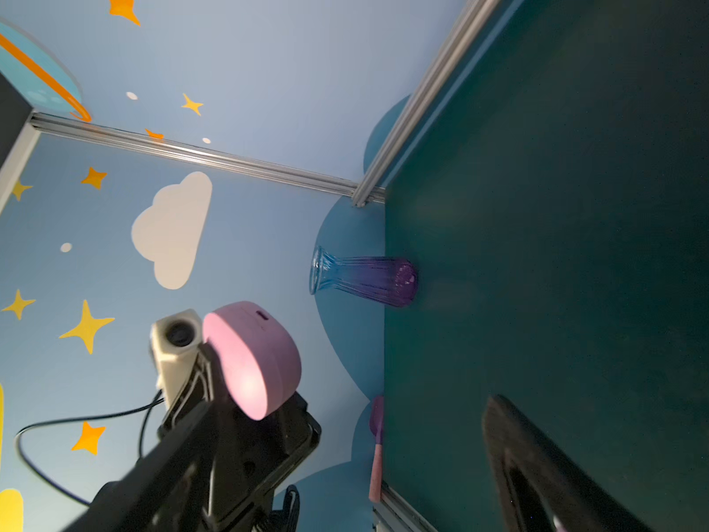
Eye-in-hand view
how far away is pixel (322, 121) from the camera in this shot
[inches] Pixel (322, 121) sits about 27.3 in away.
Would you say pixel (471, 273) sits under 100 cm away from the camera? yes
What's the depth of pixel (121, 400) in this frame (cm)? 63.3 cm.
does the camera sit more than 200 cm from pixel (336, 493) no
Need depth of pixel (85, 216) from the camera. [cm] The depth is 68.4 cm.
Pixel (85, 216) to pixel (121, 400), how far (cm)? My estimate is 41.3 cm.
